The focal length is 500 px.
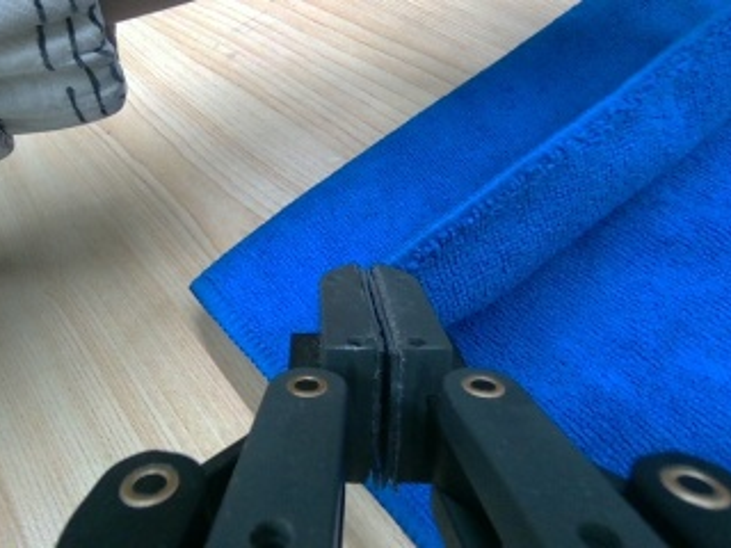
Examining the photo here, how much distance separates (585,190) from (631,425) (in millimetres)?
73

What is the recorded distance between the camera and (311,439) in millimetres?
59

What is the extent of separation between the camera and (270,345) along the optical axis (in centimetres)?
16.7

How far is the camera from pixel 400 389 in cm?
7.6

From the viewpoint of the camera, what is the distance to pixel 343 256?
0.608 ft

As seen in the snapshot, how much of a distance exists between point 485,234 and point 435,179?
0.212 feet

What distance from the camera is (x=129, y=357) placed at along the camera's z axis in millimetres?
179

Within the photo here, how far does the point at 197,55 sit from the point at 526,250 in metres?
0.225

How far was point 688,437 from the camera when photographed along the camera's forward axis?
127 mm

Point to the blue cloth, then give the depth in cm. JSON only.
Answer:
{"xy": [638, 284], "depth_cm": 17.0}

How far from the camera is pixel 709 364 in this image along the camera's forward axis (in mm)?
143

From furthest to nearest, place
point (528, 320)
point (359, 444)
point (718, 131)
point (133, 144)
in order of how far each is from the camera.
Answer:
point (133, 144) → point (718, 131) → point (528, 320) → point (359, 444)

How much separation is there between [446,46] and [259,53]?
10.2cm

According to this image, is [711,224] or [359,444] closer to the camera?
[359,444]

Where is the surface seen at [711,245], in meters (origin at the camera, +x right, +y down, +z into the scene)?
(0.114, -0.009, 0.175)

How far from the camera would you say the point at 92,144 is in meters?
0.249

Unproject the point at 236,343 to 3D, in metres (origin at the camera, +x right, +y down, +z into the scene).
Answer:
(-0.046, 0.024, 0.171)

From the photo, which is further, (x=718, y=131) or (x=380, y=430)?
(x=718, y=131)
